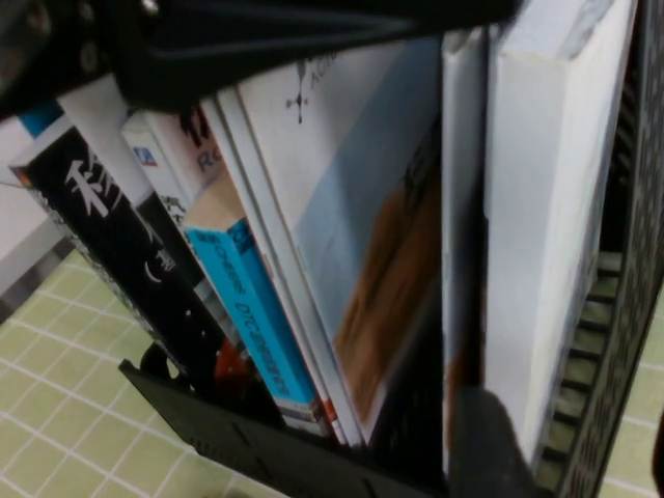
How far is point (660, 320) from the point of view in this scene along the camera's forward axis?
39.2cm

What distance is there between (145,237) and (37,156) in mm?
69

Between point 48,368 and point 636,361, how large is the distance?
19.52 inches

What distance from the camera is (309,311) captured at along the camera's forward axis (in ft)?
0.75

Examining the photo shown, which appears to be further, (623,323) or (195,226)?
(623,323)

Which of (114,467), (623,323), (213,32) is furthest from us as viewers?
(114,467)

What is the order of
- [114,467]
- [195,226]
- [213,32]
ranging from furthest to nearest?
[114,467], [195,226], [213,32]

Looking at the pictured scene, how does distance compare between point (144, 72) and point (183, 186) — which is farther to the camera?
point (183, 186)

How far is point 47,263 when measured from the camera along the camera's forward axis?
0.88 m

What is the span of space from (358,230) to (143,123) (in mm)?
91

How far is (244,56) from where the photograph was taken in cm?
13.0

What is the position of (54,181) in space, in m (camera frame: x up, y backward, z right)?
(0.033, -0.278, -0.118)

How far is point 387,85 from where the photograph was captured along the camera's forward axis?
255mm

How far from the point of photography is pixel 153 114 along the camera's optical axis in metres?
0.20

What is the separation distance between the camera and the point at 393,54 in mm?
256

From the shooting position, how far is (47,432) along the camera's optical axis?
535mm

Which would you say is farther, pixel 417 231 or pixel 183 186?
pixel 417 231

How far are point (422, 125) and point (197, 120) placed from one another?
13.1 cm

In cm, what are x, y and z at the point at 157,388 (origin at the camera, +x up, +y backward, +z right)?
(-7.8, -36.9, -9.8)

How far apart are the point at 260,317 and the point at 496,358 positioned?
0.09 metres

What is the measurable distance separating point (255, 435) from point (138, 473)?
18.1cm

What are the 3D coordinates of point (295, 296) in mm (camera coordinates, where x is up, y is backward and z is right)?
(-14, -216, -10)

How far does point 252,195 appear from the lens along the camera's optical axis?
187 millimetres
